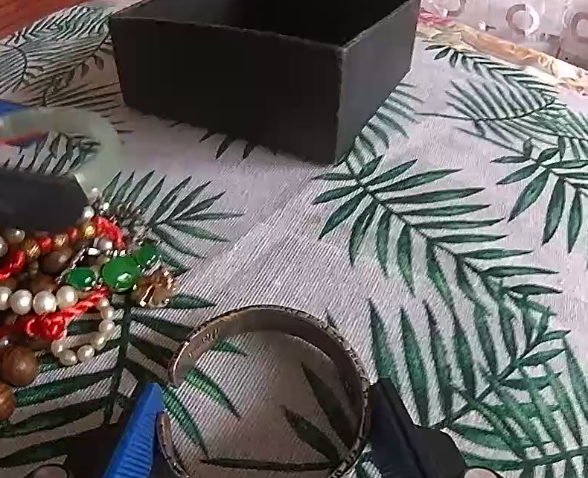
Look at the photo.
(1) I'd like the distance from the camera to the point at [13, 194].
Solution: about 10.4 cm
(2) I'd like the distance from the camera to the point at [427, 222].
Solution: about 18.1 cm
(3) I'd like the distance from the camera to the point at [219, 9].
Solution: about 27.8 cm
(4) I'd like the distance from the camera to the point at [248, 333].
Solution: about 14.3 cm
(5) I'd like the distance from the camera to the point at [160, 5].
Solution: about 23.3 cm
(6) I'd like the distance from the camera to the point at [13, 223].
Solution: about 10.6 cm
